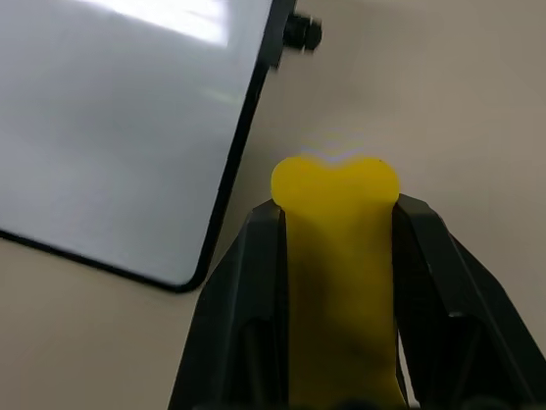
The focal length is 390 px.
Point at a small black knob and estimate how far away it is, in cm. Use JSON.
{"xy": [303, 32], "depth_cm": 15.5}
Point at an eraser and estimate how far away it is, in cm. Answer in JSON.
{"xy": [338, 264], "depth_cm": 8.8}
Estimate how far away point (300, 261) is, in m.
0.089
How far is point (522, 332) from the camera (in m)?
0.061
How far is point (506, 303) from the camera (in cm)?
6.4
